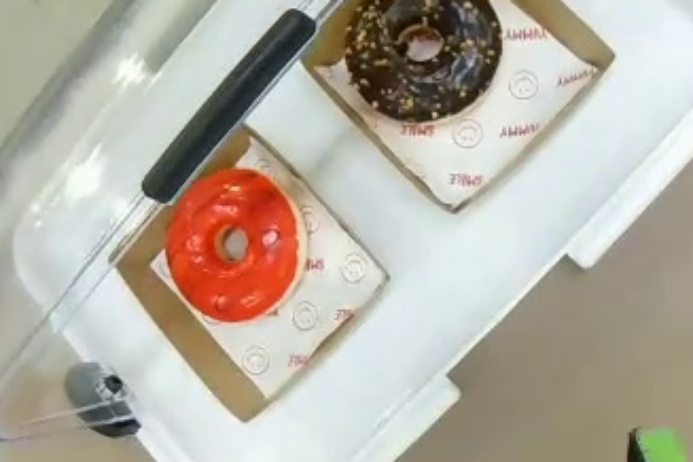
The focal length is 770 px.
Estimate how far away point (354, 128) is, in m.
0.459
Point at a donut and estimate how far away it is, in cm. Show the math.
Location: (424, 39)
Edge pixels: (346, 46), (501, 46)
Apparent size = 501 - 346 = 155 px
True size ≈ 9.1 cm
Distance = focal length * true size / apparent size = 770 * 9.1 / 155 = 45.2 cm
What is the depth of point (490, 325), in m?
0.440
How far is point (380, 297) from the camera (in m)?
0.447
